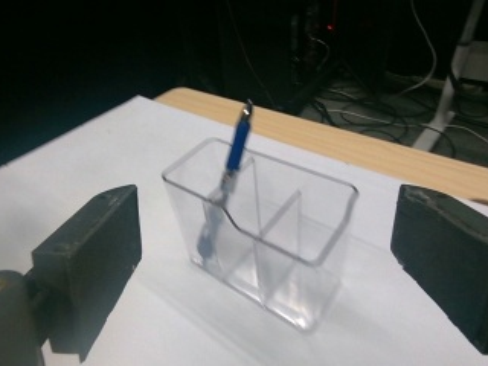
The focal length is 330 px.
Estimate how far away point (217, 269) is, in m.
0.27
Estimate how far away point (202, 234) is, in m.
0.25
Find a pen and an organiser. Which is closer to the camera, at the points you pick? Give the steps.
Pen: pixel (241, 131), depth ~ 25.0 cm
Organiser: pixel (264, 232), depth ~ 21.6 cm
Compare the depths: 21.6 < 25.0
Answer: organiser
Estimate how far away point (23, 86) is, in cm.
77.5
